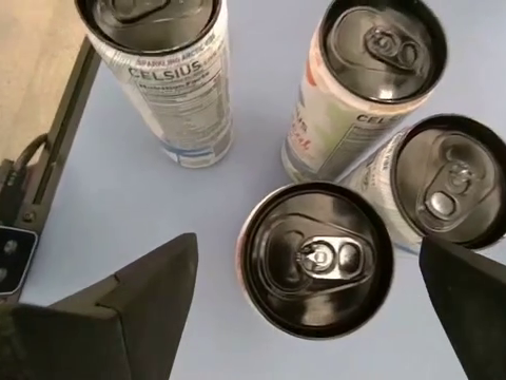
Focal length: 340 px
**Along the approach vector, what's the offset from the TCP to the black-topped can @ column 315, row 260? Tell me briefly.**
6mm from the fingertips.

**What is the up/down distance the TCP must travel in the tool frame to align with the black-topped can @ column 315, row 260? Answer in a sentence.**
You need 7mm down.

